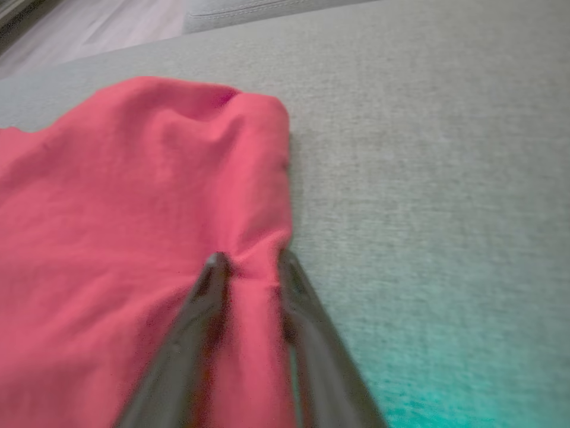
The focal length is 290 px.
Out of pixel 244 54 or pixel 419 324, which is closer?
pixel 419 324

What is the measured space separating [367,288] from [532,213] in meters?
0.053

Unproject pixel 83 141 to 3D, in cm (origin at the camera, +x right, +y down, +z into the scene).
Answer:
(-8.4, -3.0, 11.4)

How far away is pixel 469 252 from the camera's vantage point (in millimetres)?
89

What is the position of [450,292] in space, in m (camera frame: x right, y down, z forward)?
(0.044, 0.021, 0.082)

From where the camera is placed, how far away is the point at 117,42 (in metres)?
1.308

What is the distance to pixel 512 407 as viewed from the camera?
0.221 ft

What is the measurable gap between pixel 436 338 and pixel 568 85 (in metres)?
0.117

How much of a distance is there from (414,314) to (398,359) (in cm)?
1.3

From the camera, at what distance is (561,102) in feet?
0.390

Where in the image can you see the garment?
(76, 238)

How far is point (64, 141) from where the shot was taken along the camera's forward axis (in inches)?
4.44

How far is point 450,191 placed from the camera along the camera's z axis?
3.98 inches

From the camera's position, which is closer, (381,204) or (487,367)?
(487,367)

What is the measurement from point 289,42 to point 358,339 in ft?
0.581

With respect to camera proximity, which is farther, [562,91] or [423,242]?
[562,91]

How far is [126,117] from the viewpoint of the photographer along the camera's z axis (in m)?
0.124

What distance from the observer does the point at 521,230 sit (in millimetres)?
90
